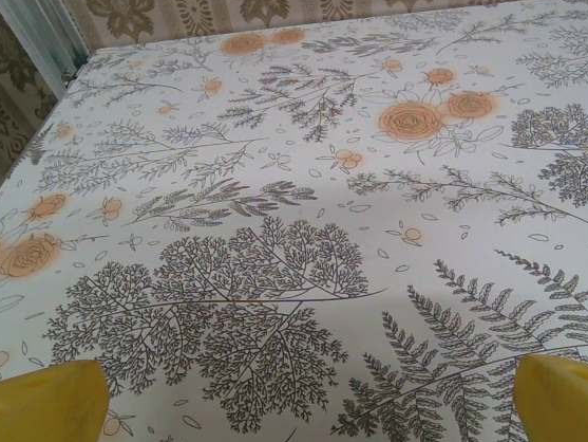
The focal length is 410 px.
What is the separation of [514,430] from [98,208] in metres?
0.238

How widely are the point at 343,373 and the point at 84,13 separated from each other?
1.395 ft

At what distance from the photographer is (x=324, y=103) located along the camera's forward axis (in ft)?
0.949

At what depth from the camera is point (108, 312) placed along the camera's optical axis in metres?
0.200

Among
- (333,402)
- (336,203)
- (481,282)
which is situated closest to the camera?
(333,402)

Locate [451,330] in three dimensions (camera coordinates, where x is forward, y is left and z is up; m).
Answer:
(0.170, -0.066, -0.046)

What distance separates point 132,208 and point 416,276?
16.6 cm

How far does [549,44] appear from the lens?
0.300 meters

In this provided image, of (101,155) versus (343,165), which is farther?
(101,155)

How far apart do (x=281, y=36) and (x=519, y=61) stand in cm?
19.4

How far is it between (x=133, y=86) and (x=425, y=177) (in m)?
0.252

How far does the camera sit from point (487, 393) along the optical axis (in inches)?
5.99

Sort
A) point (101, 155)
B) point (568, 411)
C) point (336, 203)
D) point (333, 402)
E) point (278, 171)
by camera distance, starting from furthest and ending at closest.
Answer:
point (101, 155) > point (278, 171) > point (336, 203) > point (333, 402) > point (568, 411)

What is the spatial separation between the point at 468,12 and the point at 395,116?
0.521 ft

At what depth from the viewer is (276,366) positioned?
0.171 m

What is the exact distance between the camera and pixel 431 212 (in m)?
0.213

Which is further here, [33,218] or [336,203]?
[33,218]

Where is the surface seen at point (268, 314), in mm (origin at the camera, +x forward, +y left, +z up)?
(188, 11, -43)

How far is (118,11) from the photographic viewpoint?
405mm

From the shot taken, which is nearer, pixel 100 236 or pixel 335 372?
pixel 335 372

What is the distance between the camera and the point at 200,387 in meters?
0.170

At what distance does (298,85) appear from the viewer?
1.015 ft

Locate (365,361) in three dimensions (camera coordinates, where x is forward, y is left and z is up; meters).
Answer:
(0.168, -0.030, -0.057)
